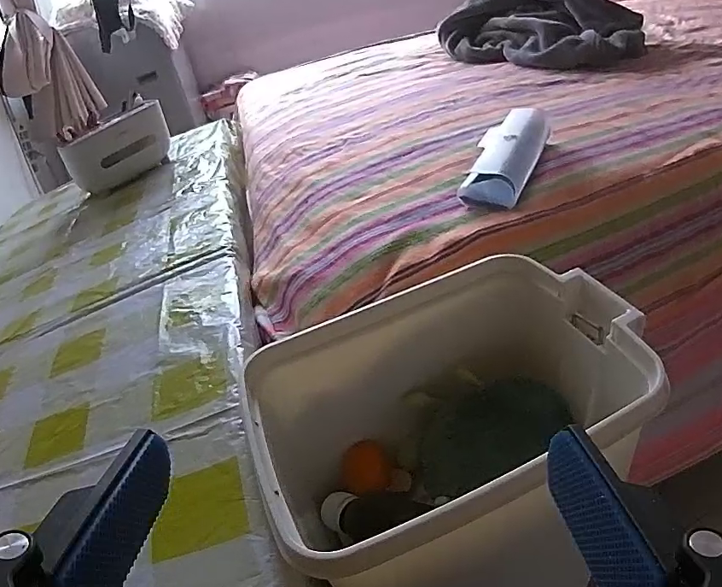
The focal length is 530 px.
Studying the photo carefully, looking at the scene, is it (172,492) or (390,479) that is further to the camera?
(390,479)

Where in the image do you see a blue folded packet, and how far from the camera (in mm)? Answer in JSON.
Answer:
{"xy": [505, 158], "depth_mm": 420}

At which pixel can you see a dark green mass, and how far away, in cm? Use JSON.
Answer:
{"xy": [489, 422], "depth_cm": 31.6}

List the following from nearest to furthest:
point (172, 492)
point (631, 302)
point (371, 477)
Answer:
point (172, 492) < point (371, 477) < point (631, 302)

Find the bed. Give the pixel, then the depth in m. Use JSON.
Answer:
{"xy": [695, 184], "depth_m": 0.423}

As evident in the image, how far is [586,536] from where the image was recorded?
8.9cm

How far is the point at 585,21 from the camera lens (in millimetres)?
815

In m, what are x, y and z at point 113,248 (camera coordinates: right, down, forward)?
(-0.316, -0.059, 0.620)

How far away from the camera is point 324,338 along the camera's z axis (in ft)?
1.12

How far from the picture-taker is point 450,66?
0.98 metres

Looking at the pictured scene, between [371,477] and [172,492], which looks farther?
[371,477]

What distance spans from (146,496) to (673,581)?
0.10 m

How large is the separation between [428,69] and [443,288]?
774mm

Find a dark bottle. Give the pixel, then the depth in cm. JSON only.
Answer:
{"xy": [371, 512], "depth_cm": 35.1}

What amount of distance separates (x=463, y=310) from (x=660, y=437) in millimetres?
340

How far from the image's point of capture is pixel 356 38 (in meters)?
2.63

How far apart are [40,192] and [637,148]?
1805 millimetres

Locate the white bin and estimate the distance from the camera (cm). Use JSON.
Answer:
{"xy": [463, 559], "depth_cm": 24.3}

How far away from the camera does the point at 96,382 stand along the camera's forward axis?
0.37 m

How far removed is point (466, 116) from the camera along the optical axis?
0.64 metres

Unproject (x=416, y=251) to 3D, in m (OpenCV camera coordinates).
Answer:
(0.043, -0.032, 0.398)

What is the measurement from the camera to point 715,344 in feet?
1.60
